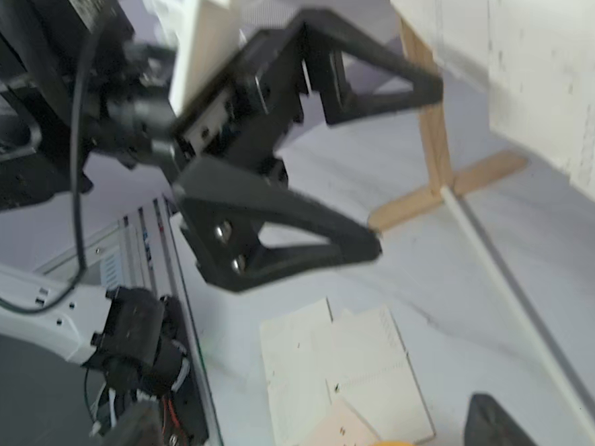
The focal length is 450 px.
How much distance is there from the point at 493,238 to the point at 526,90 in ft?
1.106

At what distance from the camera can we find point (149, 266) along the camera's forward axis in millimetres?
739

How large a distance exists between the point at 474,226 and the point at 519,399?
0.194 metres

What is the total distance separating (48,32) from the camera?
0.208m

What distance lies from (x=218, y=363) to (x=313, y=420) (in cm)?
14.8

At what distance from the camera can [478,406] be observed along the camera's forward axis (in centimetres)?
9.3

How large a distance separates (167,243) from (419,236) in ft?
1.330

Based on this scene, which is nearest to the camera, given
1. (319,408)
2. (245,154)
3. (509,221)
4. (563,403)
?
(245,154)

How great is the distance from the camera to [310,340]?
56.9cm

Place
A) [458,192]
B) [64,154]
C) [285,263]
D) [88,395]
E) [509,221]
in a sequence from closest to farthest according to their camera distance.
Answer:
[285,263] < [64,154] < [509,221] < [458,192] < [88,395]

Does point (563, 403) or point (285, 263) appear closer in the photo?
point (285, 263)

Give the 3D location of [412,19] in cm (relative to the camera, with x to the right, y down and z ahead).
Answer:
(9.2, -15.3, 34.3)

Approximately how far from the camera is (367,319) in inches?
21.96

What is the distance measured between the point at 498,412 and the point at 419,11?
30.8 centimetres

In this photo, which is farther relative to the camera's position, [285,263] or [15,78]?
[15,78]

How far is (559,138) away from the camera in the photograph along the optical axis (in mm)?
243

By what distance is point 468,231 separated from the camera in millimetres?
551

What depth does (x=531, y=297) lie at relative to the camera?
19.92 inches

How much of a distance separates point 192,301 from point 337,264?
515 millimetres

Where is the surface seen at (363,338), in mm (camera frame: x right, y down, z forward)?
(78, 122, 547)

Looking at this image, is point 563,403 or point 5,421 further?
point 5,421

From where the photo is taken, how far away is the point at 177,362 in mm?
583

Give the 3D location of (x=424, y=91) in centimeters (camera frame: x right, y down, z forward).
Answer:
(6.6, -6.5, 22.7)
